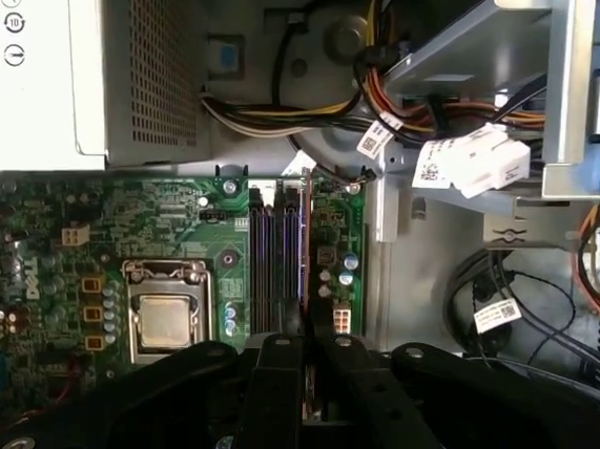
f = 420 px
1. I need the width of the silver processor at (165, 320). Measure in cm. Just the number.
3.2
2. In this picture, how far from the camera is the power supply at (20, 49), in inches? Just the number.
3.9
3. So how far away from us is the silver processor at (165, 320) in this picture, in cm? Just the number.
24.9
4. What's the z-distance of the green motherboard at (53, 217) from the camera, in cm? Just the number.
24.9
